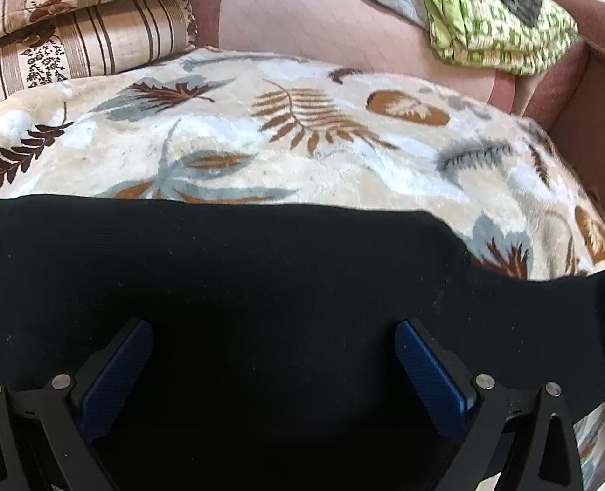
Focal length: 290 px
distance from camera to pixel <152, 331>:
97 millimeters
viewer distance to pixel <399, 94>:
397 millimeters
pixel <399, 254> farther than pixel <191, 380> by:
41 millimeters
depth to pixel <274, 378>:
99 millimeters
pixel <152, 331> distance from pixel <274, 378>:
50 millimeters
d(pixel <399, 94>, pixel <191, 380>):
465 millimeters
